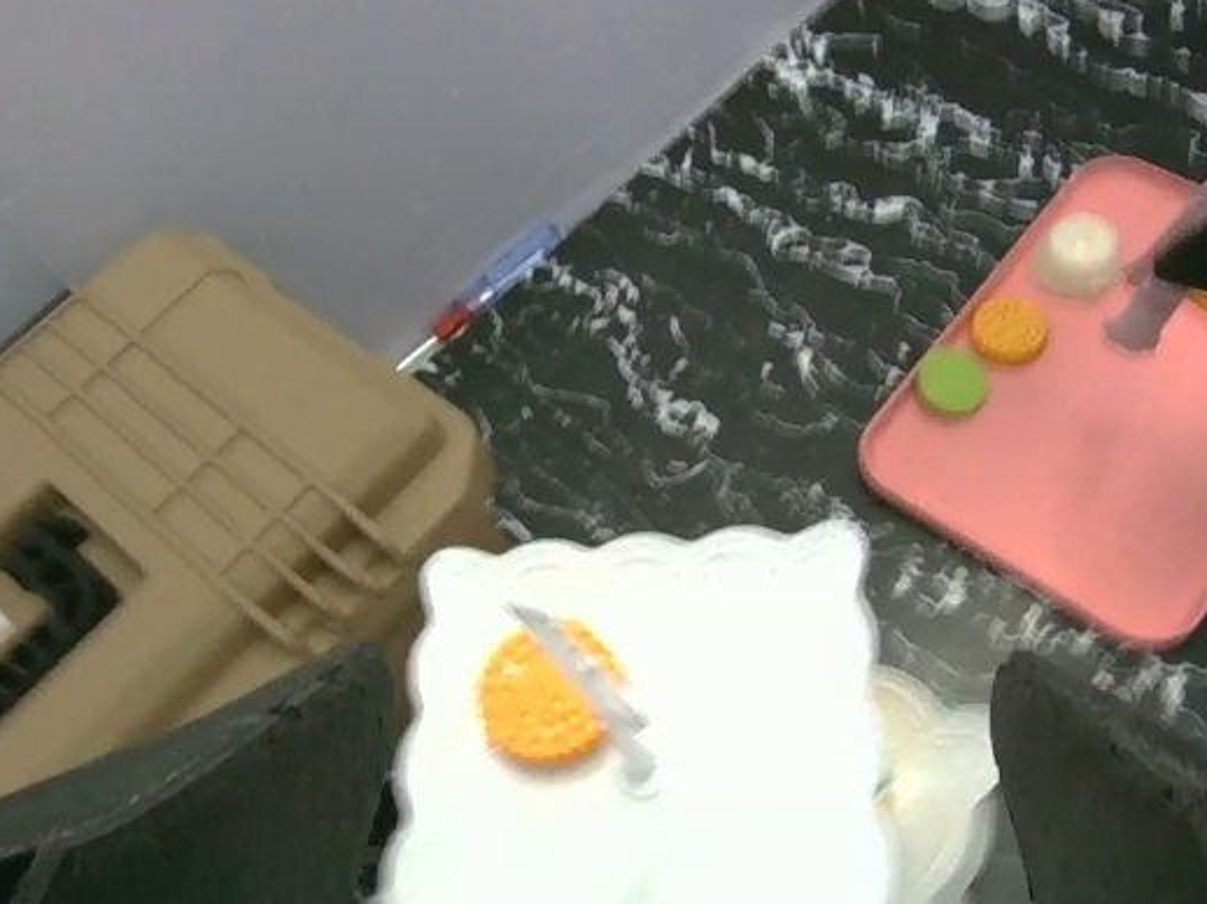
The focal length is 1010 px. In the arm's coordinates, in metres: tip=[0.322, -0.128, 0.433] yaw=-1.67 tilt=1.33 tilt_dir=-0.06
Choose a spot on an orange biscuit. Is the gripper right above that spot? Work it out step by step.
Orange biscuit: pixel (539, 695)
Where the gripper would land: (767, 834)
Offset right in the picture ≈ -0.070 m
Offset up in the picture ≈ 0.042 m
Picture right, in the arm's axes = (cos(yaw), sin(yaw)) = (cos(-1.67), sin(-1.67)) = (-0.099, -0.995)
Picture up, in the arm's axes = (-sin(yaw), cos(yaw)) = (0.995, -0.099)
Move = offset right · picture right + offset up · picture up = -0.070 · (-0.099, -0.995) + 0.042 · (0.995, -0.099) = (0.049, 0.065) m
Goal = tip + move = (0.322, -0.128) + (0.049, 0.065) = (0.371, -0.063) m
Distance to move = √(0.049² + 0.065²) = 0.081 m
Lined up (within 0.02 m)? 0.081 ≥ 0.02, so no
